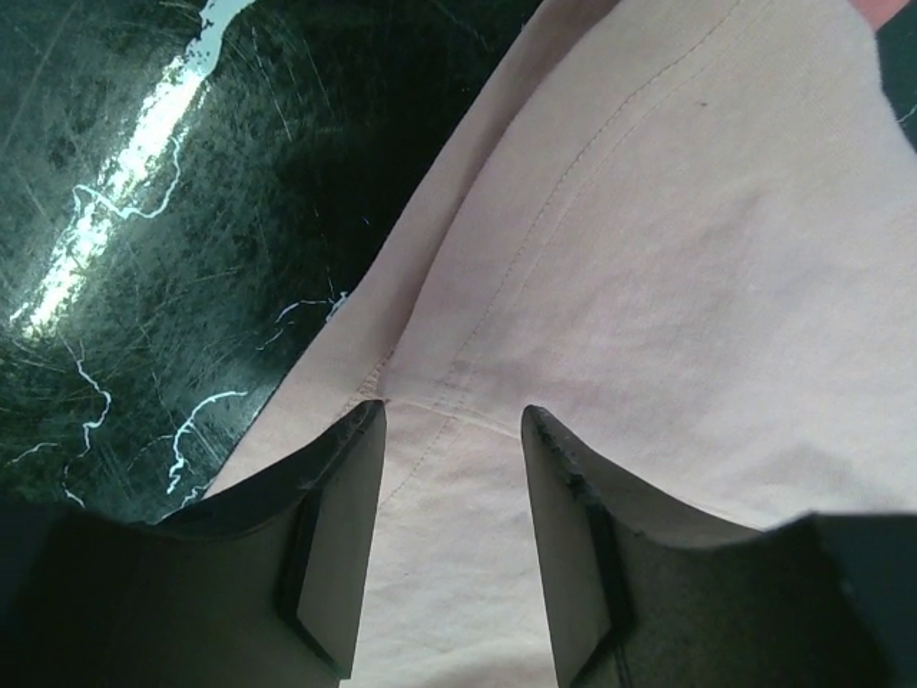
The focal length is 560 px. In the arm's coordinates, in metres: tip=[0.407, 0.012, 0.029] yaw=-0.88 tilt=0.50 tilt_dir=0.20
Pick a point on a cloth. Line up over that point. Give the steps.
Cloth: at (654, 244)
Where the gripper would land: (439, 390)
Gap right in the image ~ 0.063 m
Gap up in the image ~ 0.041 m
Image right, in the arm's axes = (cos(yaw), sin(yaw)) = (cos(-0.88), sin(-0.88)) = (0.637, -0.771)
Image up, in the arm's axes = (-sin(yaw), cos(yaw)) = (0.771, 0.637)
Move = gap right * image right + gap up * image up = 0.063 * (0.637, -0.771) + 0.041 * (0.771, 0.637) = (0.072, -0.022) m
New position = tip + move = (0.407, 0.012) + (0.072, -0.022) = (0.479, -0.010) m
Distance to move = sqrt(0.072**2 + (-0.022)**2) = 0.075 m
Already lined up (within 0.02 m)? 0.075 >= 0.02, so no
